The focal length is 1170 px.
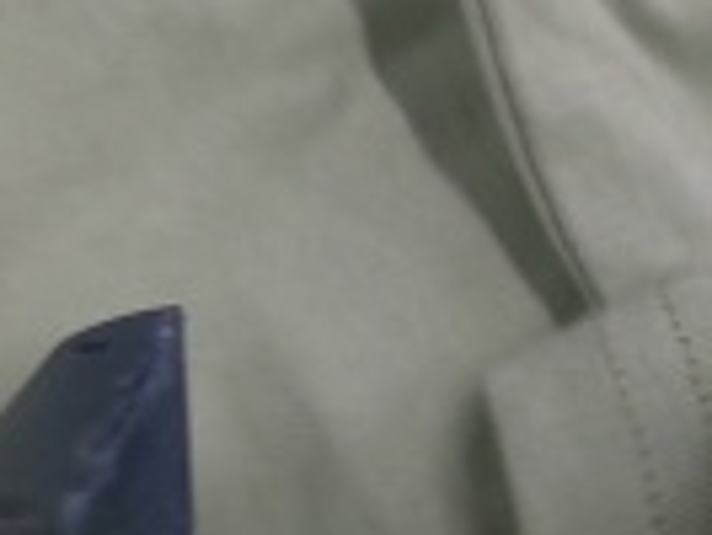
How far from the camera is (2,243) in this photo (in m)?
0.119

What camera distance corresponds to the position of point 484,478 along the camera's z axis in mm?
115

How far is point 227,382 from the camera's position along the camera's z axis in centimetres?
11.6

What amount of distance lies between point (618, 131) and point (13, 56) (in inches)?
2.63

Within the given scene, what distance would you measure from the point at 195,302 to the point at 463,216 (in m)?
0.030

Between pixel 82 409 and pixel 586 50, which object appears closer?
pixel 82 409

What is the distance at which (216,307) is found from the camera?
0.391ft

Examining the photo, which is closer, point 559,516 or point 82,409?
point 82,409

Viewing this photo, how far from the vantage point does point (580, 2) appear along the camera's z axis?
0.136m

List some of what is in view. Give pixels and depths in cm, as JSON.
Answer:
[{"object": "folded sleeve hem", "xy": [677, 403], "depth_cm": 9.7}]

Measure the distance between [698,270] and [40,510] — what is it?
0.071 m

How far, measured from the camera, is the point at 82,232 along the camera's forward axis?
12.1 cm

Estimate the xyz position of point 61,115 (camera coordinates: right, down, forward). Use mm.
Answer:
(-31, -16, 126)

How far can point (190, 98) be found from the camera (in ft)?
0.422

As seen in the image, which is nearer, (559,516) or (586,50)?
(559,516)

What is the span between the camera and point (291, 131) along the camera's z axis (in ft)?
0.422

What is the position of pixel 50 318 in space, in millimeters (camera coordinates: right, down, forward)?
(-30, 5, 117)

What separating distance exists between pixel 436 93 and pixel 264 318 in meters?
0.034
